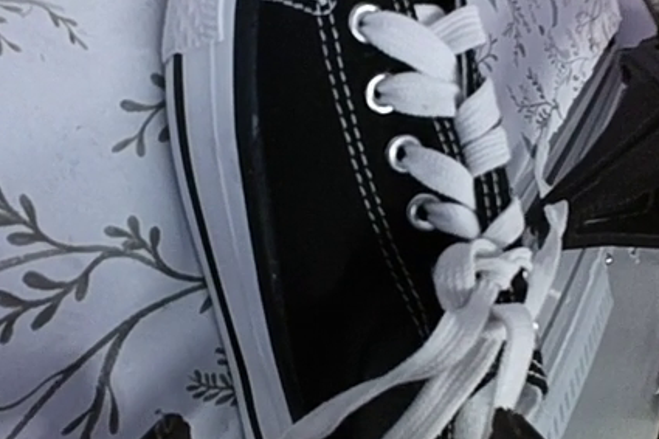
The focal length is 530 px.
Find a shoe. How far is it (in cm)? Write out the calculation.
Position in the image: (341, 152)
Opposite edges: (186, 207), (504, 163)
Size in the image = √((504 − 186)² + (207 − 163)²) = 321 px
Real size ≈ 7.8 cm
Distance from the camera = focal length × real size ÷ size in the image = 530 × 7.8 ÷ 321 = 12.9 cm
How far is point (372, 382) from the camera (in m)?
0.107
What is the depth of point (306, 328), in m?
0.112
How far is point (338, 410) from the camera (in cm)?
10.3
